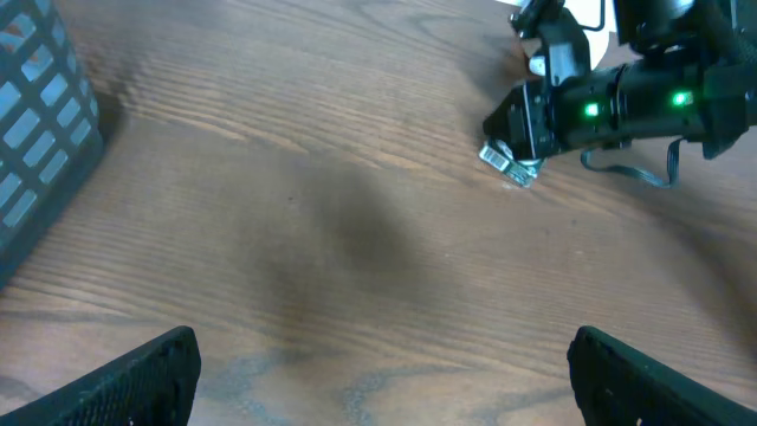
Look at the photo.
The lateral offset of the small barcode at 490,155 from the gripper fingertips is 11.9 cm right.
